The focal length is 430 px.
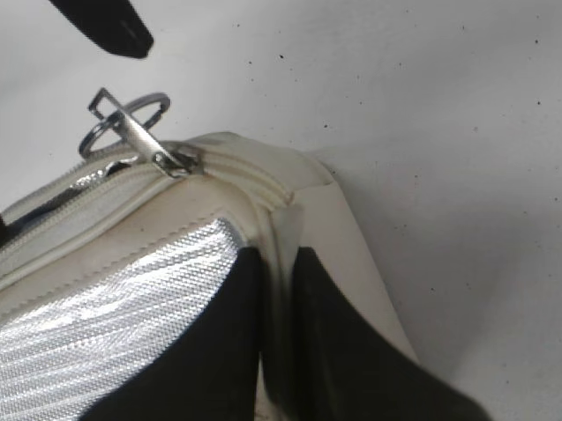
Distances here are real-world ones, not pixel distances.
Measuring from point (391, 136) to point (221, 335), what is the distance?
159 millimetres

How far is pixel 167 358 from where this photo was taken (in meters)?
0.072

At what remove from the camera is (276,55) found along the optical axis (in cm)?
22.1

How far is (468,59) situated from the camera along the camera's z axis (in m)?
0.200

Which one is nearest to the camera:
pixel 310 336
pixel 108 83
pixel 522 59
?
pixel 310 336

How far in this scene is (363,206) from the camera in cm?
21.9

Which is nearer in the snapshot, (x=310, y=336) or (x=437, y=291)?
(x=310, y=336)

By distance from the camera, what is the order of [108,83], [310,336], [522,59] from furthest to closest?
[108,83] > [522,59] > [310,336]

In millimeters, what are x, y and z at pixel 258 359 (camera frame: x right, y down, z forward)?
(-5, 33, 97)

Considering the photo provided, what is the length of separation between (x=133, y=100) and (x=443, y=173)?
0.559 feet

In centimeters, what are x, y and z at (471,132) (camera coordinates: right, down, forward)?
(9.0, -3.7, 20.3)

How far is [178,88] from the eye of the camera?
0.236 meters

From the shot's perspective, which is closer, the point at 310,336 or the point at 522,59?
the point at 310,336

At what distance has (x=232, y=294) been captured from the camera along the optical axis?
9.3 centimetres

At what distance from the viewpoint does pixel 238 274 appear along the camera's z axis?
10.1 centimetres

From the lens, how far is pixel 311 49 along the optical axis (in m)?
0.216

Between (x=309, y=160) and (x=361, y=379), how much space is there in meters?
0.161

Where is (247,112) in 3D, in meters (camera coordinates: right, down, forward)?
(-0.018, -0.052, 0.228)

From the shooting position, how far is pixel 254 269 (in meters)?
0.104

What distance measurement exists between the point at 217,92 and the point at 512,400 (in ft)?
0.698

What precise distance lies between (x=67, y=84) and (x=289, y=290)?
21.5 cm

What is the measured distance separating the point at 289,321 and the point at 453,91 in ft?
0.496
